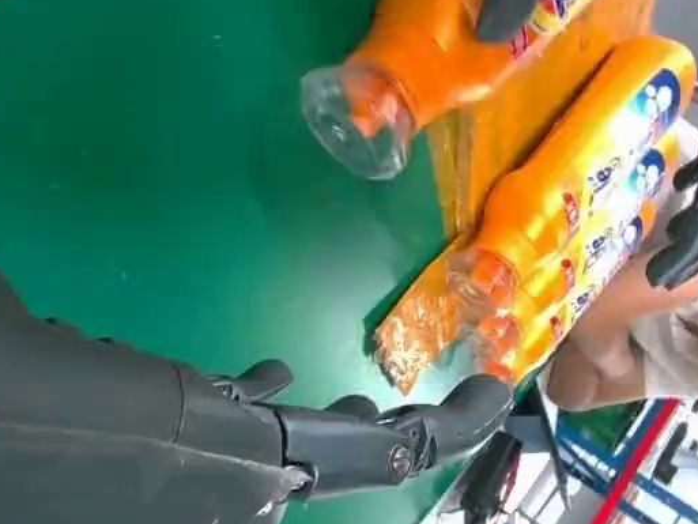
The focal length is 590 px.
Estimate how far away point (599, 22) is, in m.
0.456
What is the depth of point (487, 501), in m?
0.796
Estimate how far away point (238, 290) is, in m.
0.320
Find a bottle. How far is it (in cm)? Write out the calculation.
Location: (550, 195)
Endpoints: (460, 300), (684, 48)
Apparent size = sqrt((684 - 460)^2 + (300 - 48)^2) = 337 px
True size ≈ 26.5 cm
Depth = focal length * true size / apparent size = 590 * 26.5 / 337 = 46.4 cm
